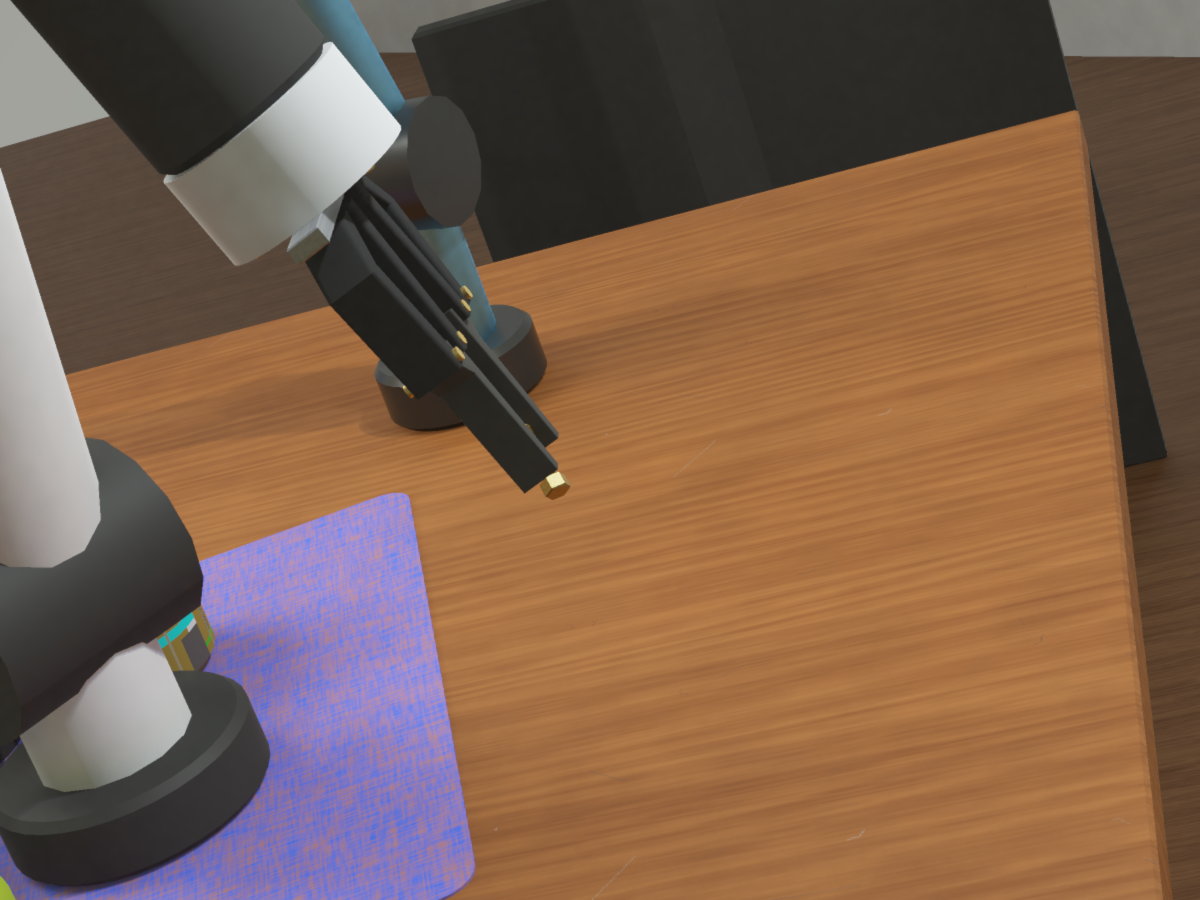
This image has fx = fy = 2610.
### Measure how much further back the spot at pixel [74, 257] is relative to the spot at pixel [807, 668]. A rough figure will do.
That's about 3.8 m.

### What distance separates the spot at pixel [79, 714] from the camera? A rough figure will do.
It's 1.1 m away.

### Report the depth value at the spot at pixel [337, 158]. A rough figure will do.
0.8 m, roughly.

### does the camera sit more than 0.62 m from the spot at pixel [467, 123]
Yes.

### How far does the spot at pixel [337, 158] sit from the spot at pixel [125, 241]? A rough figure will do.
4.2 m

